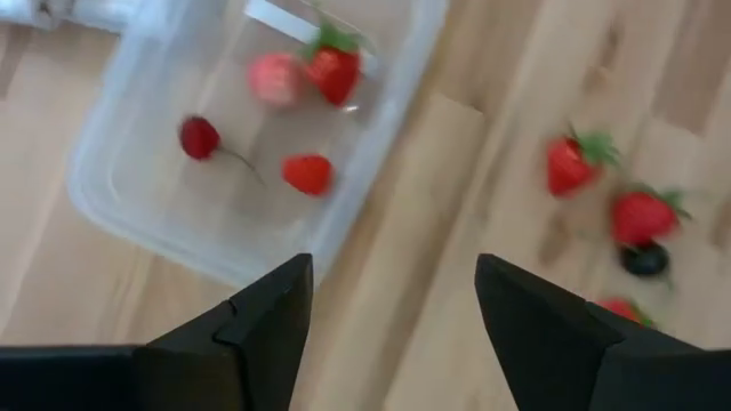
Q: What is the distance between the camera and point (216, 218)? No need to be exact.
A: Maybe 22 cm.
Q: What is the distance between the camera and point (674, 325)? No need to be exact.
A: Maybe 25 cm.
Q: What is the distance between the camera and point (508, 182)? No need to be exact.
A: Maybe 23 cm.
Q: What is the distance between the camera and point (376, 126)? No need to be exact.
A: Maybe 22 cm.
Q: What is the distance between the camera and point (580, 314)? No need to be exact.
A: Maybe 7 cm.
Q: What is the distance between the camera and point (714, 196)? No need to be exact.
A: Maybe 25 cm.
